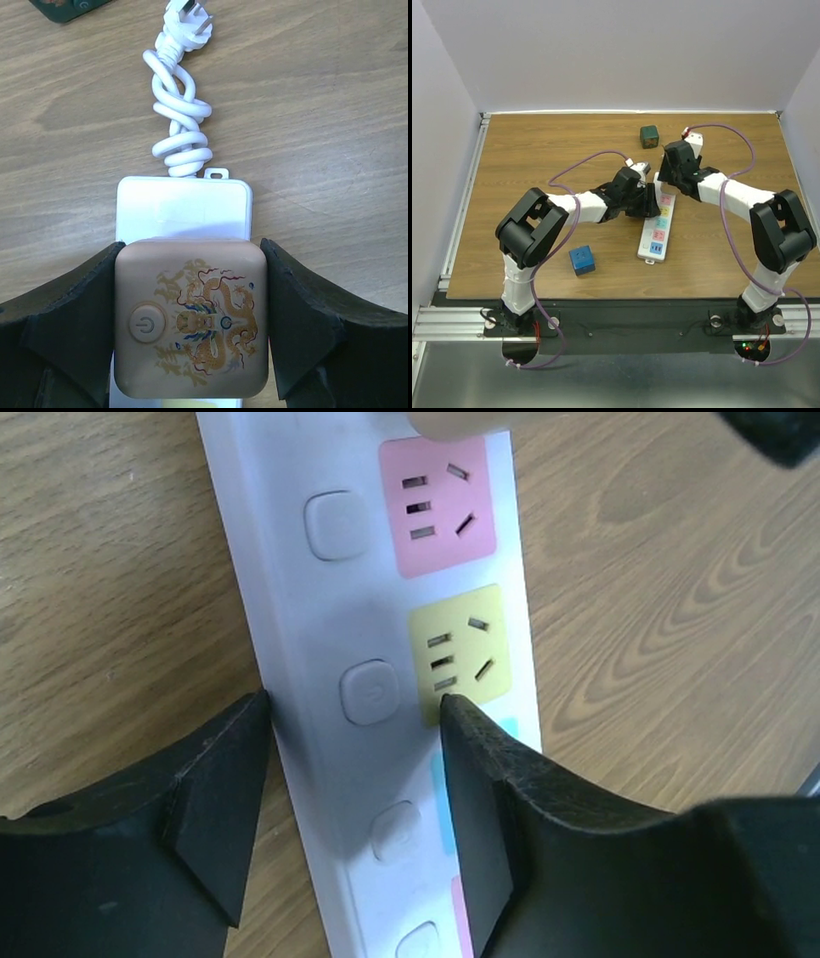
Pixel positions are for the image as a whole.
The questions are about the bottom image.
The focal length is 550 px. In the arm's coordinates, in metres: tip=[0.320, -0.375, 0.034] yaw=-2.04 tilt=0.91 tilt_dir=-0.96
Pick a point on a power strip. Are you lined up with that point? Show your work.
Power strip: pixel (333, 623)
Spot straight below the gripper: (355, 704)
Offset right in the picture ≈ -0.013 m
Offset up in the picture ≈ 0.023 m
Picture right, in the arm's axes = (cos(yaw), sin(yaw)) = (cos(-2.04), sin(-2.04)) = (-0.452, -0.892)
Picture up, in the arm's axes = (-sin(yaw), cos(yaw)) = (0.892, -0.452)
Move = offset right * picture right + offset up * picture up = -0.013 * (-0.452, -0.892) + 0.023 * (0.892, -0.452) = (0.026, 0.001) m
Goal = tip + move = (0.320, -0.375) + (0.026, 0.001) = (0.346, -0.374) m
Distance to move = sqrt(0.026^2 + 0.001^2) = 0.026 m
Lined up (within 0.02 m)? 0.026 >= 0.02, so no
